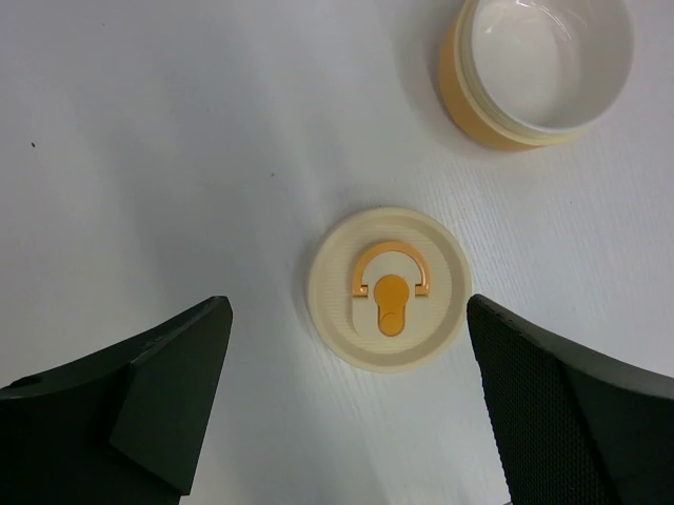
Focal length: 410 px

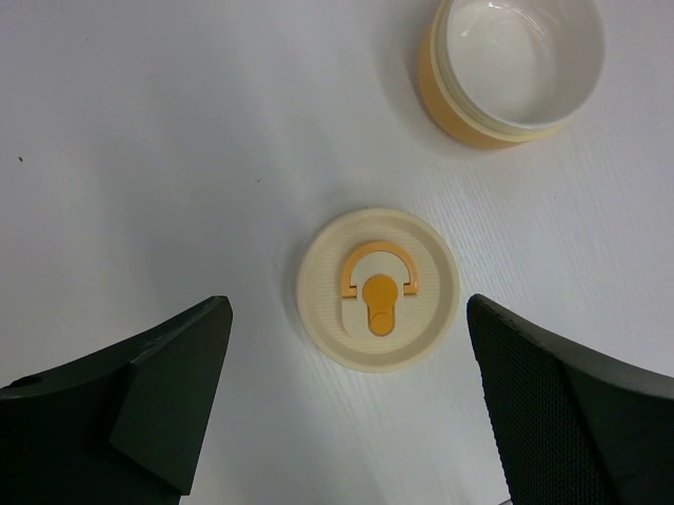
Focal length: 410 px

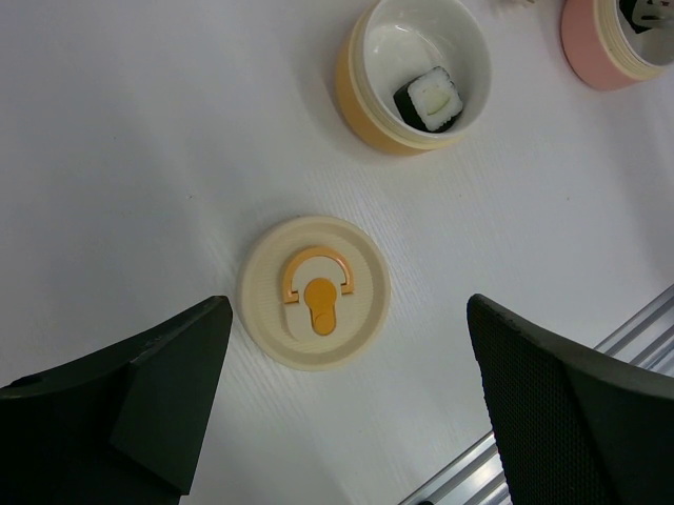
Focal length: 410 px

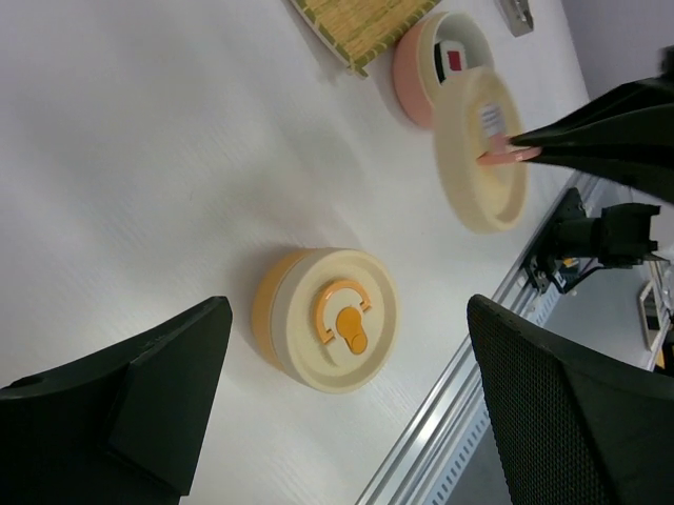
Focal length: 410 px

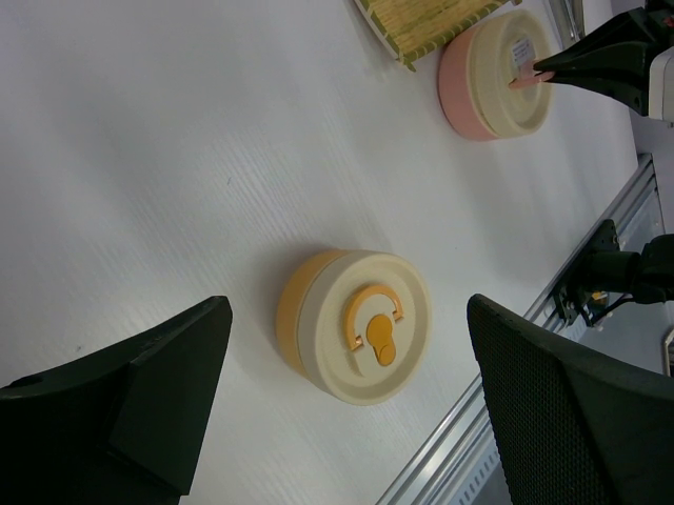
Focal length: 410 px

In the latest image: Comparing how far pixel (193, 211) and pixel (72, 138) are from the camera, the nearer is pixel (72, 138).
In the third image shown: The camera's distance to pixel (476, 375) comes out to 14.7in.
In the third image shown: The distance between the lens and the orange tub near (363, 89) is 11.1in.
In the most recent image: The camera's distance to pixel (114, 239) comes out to 10.1in.
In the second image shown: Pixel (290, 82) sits 11.2in from the camera.
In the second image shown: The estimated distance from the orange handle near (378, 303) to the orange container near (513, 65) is 8.1in.
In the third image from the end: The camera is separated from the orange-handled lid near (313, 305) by 11.8in.
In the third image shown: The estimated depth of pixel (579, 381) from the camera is 3.0in.
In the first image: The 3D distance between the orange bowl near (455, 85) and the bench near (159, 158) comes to 7.8in.
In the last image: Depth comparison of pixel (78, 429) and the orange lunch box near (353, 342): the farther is the orange lunch box near (353, 342).
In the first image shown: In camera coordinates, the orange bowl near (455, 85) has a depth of 10.3in.
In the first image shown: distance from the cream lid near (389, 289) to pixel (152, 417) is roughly 8.0in
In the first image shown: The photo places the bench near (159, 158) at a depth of 10.7in.
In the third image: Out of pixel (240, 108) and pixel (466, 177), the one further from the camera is pixel (466, 177).
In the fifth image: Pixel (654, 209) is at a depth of 31.3in.
